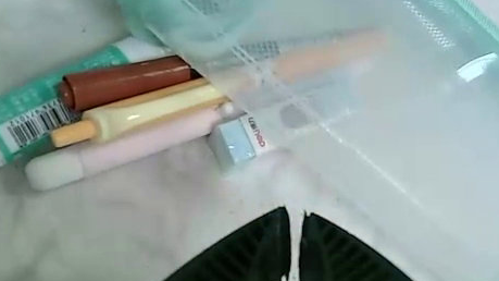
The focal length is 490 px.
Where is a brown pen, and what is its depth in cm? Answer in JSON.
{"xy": [122, 82], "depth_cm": 15.6}
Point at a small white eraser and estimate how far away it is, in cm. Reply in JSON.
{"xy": [242, 142], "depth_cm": 17.5}
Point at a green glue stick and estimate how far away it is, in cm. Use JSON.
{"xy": [34, 119], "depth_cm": 15.1}
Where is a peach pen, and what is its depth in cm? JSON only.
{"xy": [306, 61], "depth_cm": 21.3}
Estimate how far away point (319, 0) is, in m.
0.231
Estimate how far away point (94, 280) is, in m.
0.152
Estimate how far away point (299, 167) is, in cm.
19.3
